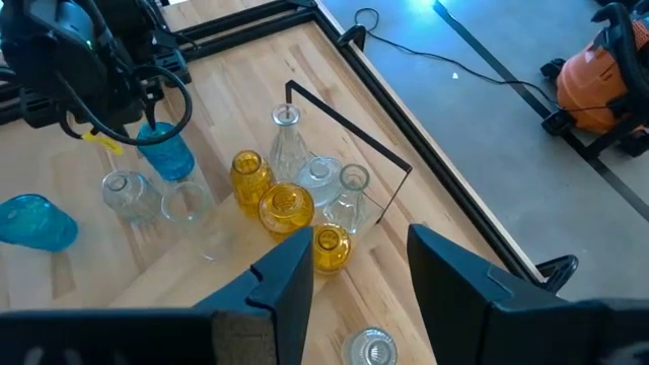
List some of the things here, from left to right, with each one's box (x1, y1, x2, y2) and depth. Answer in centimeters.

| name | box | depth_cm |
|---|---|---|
| blue glass cup | [0, 194, 78, 251] | 43.2 |
| clear glass bottle | [102, 170, 162, 223] | 45.8 |
| blue glass cup | [138, 122, 195, 180] | 51.2 |
| clear drinking glass | [161, 181, 221, 260] | 54.3 |
| black wire frame | [177, 0, 544, 287] | 71.4 |
| amber glass bottle | [230, 150, 275, 217] | 41.4 |
| clear glass bottle | [259, 184, 315, 242] | 40.4 |
| clear glass bottle | [269, 103, 310, 182] | 46.2 |
| black wire frame | [285, 80, 413, 223] | 43.9 |
| clear glass bottle | [297, 157, 342, 208] | 44.6 |
| clear glass bottle | [313, 223, 352, 275] | 39.3 |
| clear glass bottle | [323, 164, 369, 234] | 45.5 |
| orange vacuum cleaner | [540, 1, 649, 158] | 148.3 |

